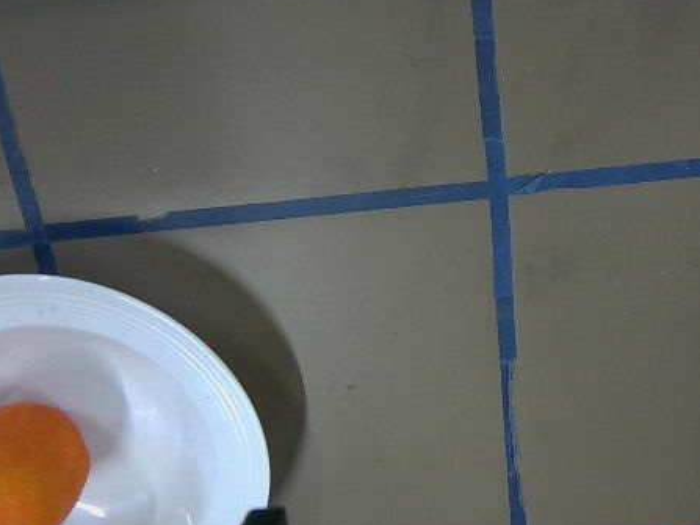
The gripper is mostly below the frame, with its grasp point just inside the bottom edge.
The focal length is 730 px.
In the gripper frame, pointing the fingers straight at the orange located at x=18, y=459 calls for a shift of 0.234 metres to the left and 0.069 metres down.
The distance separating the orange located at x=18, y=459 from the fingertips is 0.318 metres.
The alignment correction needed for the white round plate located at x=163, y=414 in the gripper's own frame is 0.178 metres to the left and 0.061 metres down.
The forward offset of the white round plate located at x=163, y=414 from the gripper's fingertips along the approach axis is 0.253 metres.
